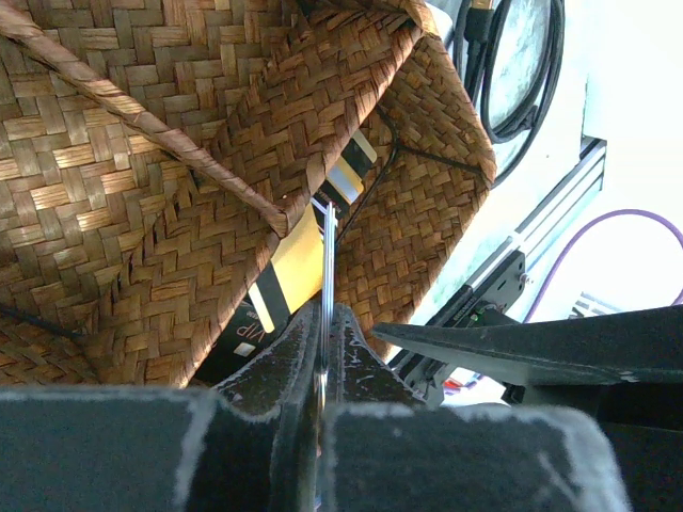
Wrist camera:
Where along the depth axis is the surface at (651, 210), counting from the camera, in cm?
56.8 centimetres

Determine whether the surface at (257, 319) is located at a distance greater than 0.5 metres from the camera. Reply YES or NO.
NO

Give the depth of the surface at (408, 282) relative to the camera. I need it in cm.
25.6 centimetres

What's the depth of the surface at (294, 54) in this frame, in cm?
21.0 centimetres

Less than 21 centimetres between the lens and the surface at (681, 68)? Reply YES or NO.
NO

